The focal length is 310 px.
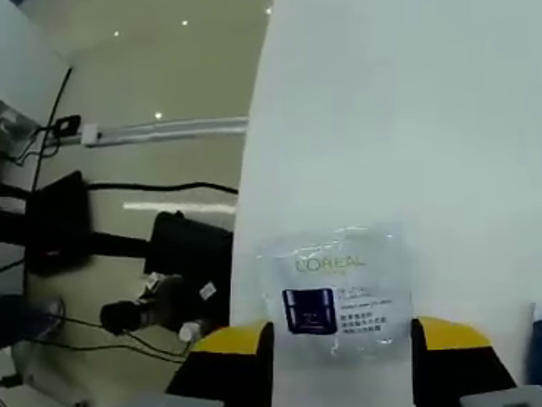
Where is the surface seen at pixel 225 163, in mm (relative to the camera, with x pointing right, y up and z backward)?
(-149, 125, -996)

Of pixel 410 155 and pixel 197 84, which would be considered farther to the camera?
pixel 197 84

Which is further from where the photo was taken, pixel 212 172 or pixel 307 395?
pixel 212 172

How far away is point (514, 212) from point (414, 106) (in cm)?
8.5

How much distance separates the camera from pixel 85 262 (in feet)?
3.377

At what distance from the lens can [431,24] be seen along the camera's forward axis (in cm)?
16.5

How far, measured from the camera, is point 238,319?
15.5 centimetres

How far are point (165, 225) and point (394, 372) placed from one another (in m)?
0.811

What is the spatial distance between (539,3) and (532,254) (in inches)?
8.83

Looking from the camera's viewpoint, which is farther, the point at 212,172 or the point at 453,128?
the point at 212,172

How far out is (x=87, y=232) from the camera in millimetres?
397

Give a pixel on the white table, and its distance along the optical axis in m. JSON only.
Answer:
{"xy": [483, 59], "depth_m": 0.152}

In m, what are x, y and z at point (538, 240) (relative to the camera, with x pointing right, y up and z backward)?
(0.147, -0.025, -0.126)

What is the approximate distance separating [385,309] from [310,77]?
135 millimetres

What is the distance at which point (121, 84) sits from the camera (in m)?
1.189

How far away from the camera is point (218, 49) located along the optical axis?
3.632ft

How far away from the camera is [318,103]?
169 millimetres

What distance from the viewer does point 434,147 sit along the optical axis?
0.150 metres
